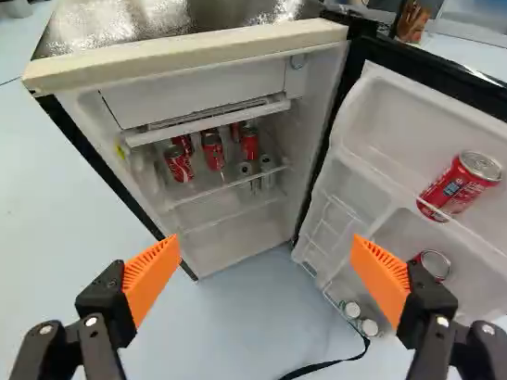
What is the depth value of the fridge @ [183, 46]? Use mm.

283 millimeters

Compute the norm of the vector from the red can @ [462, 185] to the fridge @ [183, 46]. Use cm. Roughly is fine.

40 centimeters

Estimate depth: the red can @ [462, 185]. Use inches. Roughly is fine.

11 inches

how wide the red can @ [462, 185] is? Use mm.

50 millimeters

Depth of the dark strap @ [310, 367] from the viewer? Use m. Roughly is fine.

0.71 meters

